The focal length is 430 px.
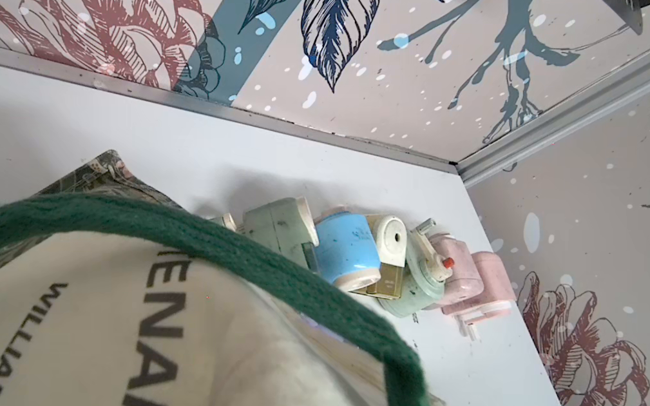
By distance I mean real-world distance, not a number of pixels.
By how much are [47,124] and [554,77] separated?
0.750 meters

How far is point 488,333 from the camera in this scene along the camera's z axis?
73.0cm

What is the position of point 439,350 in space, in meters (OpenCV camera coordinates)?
(0.138, 0.178, 0.624)

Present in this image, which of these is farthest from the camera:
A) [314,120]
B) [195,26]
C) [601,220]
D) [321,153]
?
[601,220]

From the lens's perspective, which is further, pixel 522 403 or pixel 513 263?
pixel 513 263

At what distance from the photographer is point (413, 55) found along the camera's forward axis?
2.062 ft

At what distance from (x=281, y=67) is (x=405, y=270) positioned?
0.275 m

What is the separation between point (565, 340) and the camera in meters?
0.860

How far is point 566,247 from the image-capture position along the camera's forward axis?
86.9 centimetres

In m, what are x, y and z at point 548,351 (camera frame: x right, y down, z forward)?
(0.365, 0.239, 0.877)

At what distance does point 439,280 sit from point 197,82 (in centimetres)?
35.5

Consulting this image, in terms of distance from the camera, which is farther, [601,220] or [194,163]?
[601,220]

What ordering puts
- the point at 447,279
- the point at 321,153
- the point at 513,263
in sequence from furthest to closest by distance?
the point at 513,263 → the point at 321,153 → the point at 447,279

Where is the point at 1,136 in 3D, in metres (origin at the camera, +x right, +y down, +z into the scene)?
(-0.271, -0.053, 0.311)

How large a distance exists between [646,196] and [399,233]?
0.489 m

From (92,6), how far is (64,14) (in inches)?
1.10

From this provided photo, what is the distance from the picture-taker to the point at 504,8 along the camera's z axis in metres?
0.608

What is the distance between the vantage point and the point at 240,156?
0.510 meters

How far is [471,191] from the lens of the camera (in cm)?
98.5

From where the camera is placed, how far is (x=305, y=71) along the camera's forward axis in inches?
22.58

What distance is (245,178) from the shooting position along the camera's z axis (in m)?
0.501

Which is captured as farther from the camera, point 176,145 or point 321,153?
point 321,153

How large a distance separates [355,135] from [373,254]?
319mm
